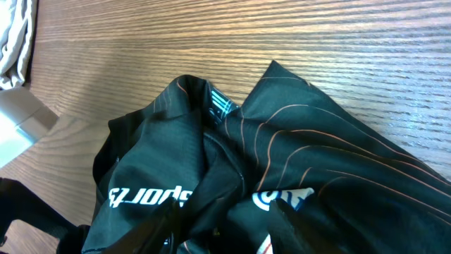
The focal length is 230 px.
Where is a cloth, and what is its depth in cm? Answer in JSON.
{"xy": [268, 176], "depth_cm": 12.5}
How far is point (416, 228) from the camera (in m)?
0.096
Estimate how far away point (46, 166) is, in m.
0.281
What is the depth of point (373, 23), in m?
0.123
